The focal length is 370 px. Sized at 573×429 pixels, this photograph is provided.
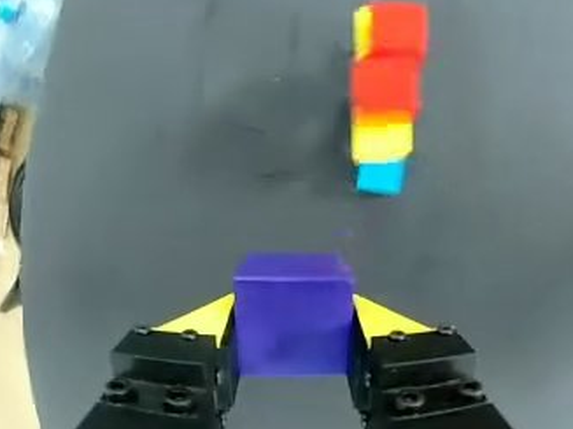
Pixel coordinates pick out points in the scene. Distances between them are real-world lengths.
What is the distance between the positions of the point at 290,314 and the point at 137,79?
0.312 meters

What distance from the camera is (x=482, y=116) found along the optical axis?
26.7 cm

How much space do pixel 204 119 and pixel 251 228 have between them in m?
0.103

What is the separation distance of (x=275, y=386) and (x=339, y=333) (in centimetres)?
24.1

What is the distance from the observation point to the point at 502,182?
0.871 feet

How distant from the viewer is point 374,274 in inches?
11.27

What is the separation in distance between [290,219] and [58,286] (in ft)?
0.869

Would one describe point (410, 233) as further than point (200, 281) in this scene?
No

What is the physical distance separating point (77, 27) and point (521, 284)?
527mm

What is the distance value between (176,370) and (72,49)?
41.0 centimetres

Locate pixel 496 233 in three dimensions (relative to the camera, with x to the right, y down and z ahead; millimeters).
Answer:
(171, 21, 267)

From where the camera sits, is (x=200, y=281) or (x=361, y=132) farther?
(x=200, y=281)

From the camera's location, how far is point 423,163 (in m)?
0.277

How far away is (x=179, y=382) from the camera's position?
0.068 m

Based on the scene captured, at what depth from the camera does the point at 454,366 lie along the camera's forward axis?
68 mm

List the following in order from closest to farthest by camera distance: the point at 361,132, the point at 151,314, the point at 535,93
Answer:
the point at 361,132 < the point at 535,93 < the point at 151,314

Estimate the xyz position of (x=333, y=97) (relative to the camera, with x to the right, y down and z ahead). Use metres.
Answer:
(0.039, -0.095, 0.289)

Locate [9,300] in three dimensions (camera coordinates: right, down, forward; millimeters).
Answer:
(-551, 196, 576)

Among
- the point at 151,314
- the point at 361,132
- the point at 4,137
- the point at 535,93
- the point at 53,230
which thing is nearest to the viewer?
the point at 361,132

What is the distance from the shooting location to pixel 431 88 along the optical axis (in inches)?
10.78

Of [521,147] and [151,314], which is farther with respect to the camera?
[151,314]

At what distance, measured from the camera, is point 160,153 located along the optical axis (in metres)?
0.317

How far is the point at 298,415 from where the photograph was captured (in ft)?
0.980
